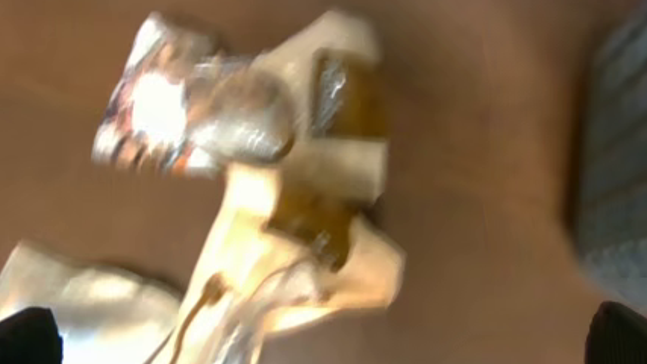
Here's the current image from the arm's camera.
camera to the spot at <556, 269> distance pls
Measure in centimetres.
approx. 39.3cm
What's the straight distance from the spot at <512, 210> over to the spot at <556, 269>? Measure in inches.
approx. 2.1in
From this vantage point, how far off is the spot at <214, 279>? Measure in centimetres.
approx. 36.5cm
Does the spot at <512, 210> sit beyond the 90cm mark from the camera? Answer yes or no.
no
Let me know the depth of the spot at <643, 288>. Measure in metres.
approx. 0.306m
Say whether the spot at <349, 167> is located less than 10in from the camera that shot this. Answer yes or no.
no
